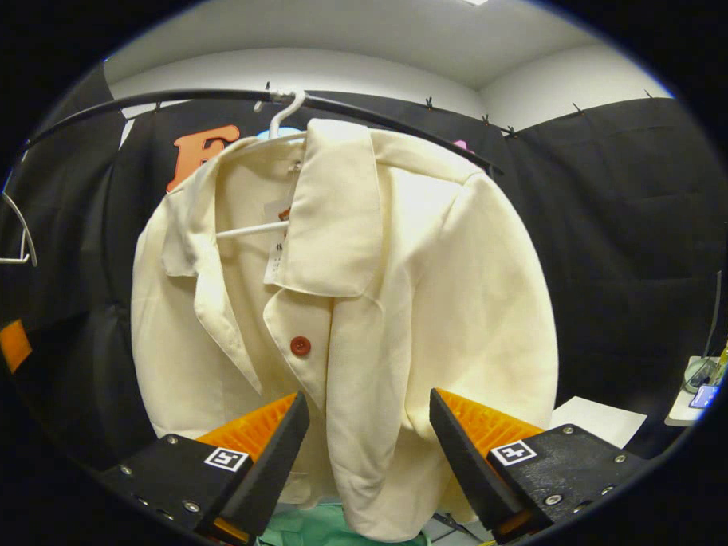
Report the point-to-point distance between the shirt seen at (360,304) and pixel (287,177). Give it in millimeters. A rough figure will do. approx. 182 millimetres
depth from camera for pixel (379,398)
Give it in millimeters. A rough figure will do. approx. 150 millimetres
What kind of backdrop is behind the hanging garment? Black fabric is hung up behind it, below a white wall and ceiling.
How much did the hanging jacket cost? I can't tell the jacket's price from this photo.
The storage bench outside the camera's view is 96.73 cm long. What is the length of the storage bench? 96.73 cm
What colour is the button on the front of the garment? The button is reddish brown.
